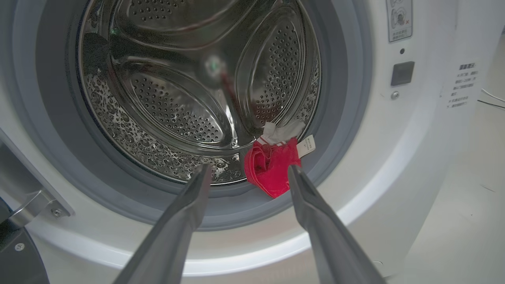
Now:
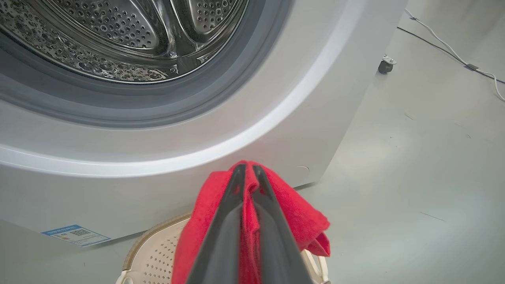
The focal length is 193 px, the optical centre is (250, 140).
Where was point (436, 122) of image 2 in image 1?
out of view
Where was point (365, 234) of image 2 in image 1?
out of view
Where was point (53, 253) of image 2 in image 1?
out of view
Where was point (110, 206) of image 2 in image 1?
out of view
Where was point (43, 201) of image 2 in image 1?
out of view
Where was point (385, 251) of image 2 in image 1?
out of view
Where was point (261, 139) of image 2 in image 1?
hidden
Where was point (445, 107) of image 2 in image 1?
out of view
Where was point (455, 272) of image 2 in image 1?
out of view
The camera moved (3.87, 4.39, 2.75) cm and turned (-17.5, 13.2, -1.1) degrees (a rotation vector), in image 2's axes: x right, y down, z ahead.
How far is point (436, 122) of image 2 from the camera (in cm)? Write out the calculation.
Same point in image 1: out of view, so can't triangulate
Estimated depth ≈ 64.9 cm
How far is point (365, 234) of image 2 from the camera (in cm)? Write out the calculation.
Same point in image 1: out of view, so can't triangulate
Estimated depth ≈ 41.8 cm
